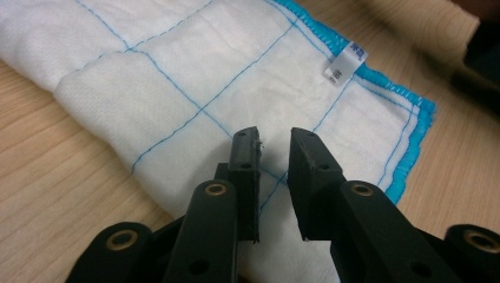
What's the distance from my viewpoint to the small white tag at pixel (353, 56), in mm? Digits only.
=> 140
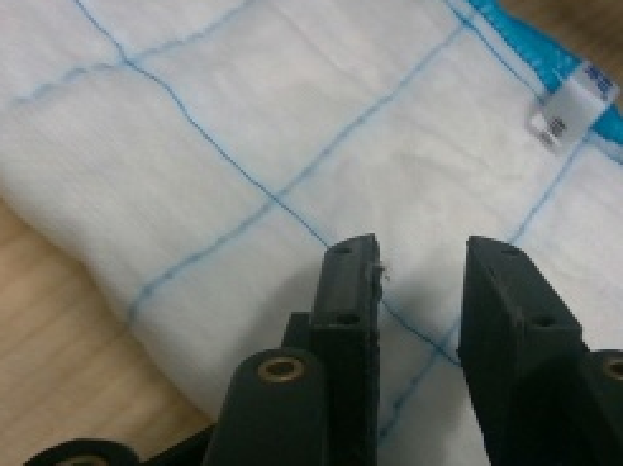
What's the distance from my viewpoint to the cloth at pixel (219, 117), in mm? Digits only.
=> 131
